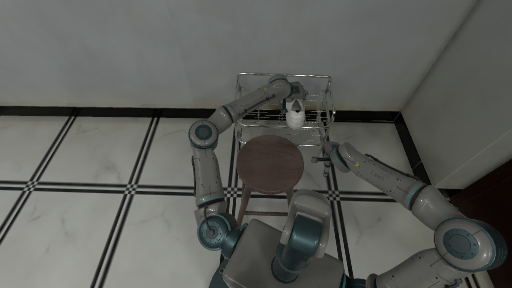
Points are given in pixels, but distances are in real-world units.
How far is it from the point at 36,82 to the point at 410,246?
237.7cm

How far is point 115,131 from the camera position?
1.719 metres

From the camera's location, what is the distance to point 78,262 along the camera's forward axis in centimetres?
123.6

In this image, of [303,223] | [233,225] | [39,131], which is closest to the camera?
[303,223]

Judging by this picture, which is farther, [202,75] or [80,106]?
[80,106]

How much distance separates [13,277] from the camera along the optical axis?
1.196 meters

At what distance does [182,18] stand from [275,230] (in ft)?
3.574

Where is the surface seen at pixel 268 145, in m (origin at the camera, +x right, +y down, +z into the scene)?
(0.056, 0.007, 1.112)

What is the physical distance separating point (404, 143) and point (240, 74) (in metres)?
1.171

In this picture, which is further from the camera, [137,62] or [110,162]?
[110,162]

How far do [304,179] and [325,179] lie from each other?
12.9 centimetres

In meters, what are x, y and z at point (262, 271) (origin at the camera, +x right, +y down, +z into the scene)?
(0.015, 0.302, 0.586)

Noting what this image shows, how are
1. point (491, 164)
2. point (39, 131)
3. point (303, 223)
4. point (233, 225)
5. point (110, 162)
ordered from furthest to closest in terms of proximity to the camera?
point (39, 131), point (110, 162), point (491, 164), point (233, 225), point (303, 223)

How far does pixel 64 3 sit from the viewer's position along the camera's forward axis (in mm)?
1157

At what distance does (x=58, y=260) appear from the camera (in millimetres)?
1241

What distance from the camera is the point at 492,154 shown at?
3.602 feet

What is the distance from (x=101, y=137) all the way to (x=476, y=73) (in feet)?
7.036

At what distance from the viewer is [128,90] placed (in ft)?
5.227

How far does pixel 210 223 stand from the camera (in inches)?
26.51

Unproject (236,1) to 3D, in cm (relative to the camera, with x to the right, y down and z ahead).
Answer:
(-9.0, -65.6, 114.1)

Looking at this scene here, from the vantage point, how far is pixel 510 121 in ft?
3.158

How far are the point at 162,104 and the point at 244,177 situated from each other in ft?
3.241
